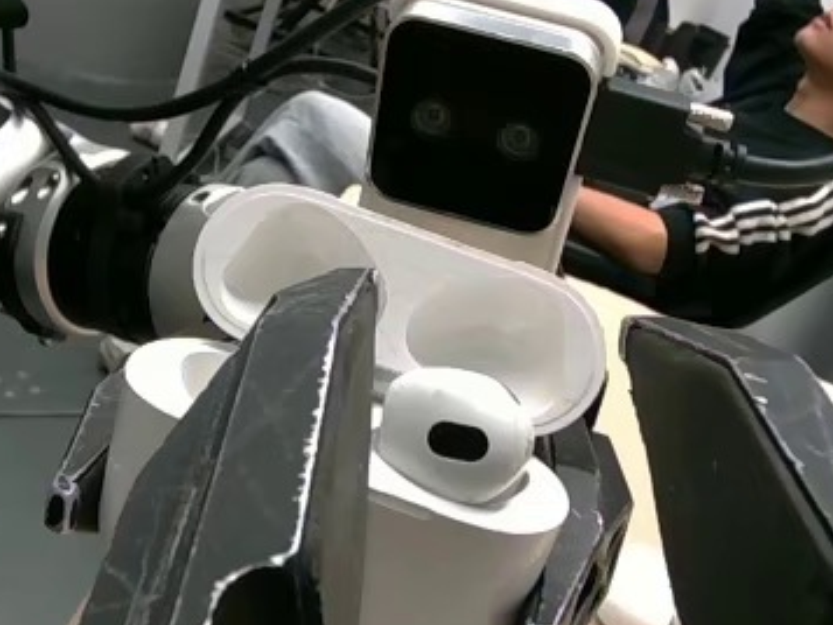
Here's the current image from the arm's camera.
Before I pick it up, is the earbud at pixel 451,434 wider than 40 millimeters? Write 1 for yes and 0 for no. 0
